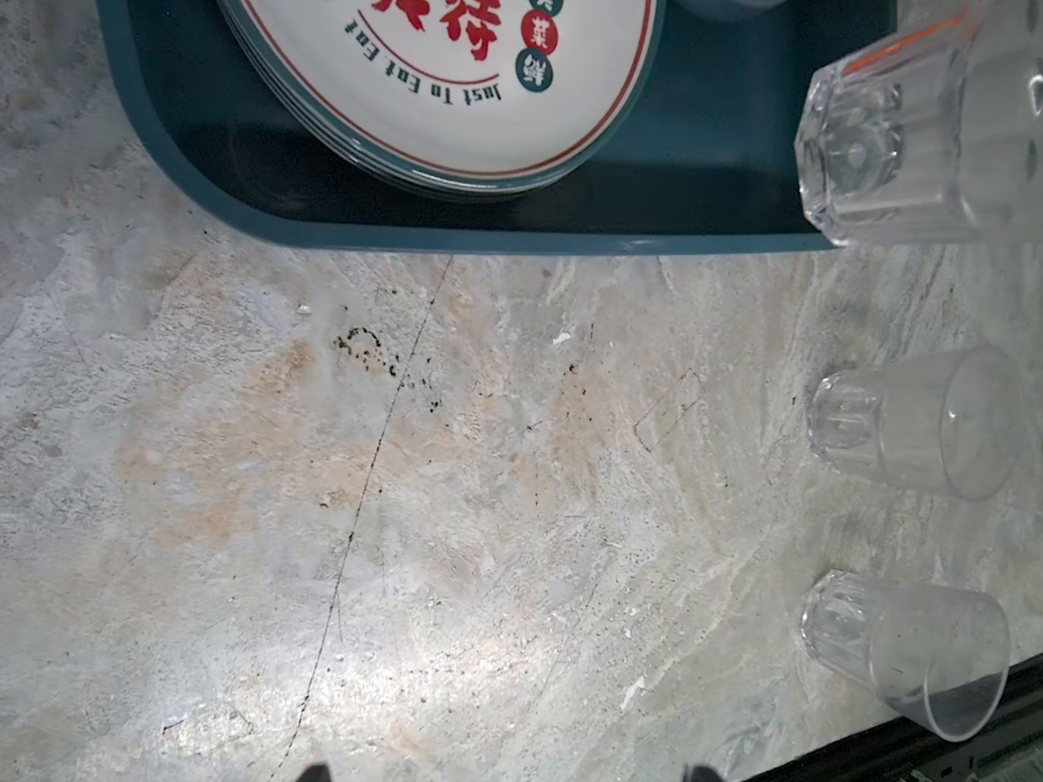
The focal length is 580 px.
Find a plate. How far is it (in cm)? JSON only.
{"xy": [454, 49], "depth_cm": 25.0}
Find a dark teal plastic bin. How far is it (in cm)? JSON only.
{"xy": [689, 182], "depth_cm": 33.5}
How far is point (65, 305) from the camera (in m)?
0.23
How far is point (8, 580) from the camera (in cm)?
22.7
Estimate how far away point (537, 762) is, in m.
0.33
